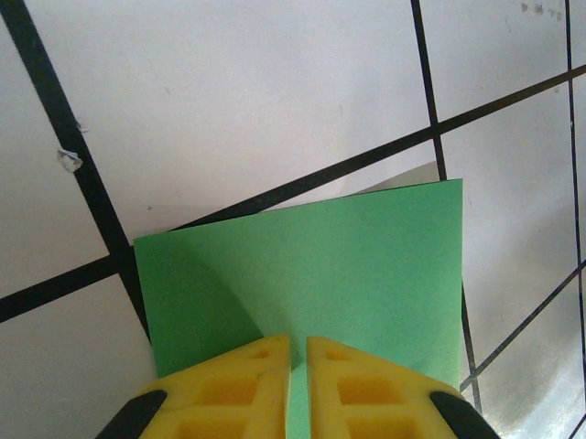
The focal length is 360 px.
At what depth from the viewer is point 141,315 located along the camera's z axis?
74mm

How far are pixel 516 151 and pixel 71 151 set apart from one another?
15.5 cm

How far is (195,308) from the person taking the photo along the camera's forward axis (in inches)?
3.13

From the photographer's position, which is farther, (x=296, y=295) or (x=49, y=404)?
(x=296, y=295)

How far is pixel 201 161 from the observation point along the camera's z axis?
0.078m

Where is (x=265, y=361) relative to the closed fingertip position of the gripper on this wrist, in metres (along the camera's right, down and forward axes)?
(-0.007, -0.005, -0.019)

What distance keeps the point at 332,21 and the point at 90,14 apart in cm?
5.6

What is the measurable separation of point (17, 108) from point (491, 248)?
153mm

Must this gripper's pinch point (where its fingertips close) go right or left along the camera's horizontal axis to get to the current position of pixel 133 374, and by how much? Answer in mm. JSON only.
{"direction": "left", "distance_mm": 34}

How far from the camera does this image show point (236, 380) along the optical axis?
7.1 cm

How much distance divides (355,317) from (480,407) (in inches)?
3.59

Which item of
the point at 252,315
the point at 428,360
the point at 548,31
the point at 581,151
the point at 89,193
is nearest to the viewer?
the point at 89,193

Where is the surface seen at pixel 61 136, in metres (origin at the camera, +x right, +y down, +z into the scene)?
(-0.041, -0.015, 0.064)

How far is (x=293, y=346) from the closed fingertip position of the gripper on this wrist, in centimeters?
0.2

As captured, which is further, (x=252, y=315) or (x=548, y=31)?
(x=548, y=31)

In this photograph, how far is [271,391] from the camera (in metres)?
0.064

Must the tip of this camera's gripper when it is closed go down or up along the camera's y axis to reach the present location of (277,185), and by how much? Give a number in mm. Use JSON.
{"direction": "up", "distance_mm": 43}

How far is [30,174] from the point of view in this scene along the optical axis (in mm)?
62

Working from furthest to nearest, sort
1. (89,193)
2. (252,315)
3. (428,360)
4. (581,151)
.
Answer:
(581,151) → (428,360) → (252,315) → (89,193)

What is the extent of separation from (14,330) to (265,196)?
55mm

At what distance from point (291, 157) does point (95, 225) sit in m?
0.046

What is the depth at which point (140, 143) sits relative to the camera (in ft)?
0.232

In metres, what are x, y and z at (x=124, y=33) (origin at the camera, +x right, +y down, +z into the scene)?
(-0.031, -0.035, 0.067)

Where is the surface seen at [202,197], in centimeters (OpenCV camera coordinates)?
(-1.9, -0.5, 7.9)

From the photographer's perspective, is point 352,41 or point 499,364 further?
point 499,364

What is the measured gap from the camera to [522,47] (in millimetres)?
140

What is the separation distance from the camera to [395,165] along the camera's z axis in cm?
10.9
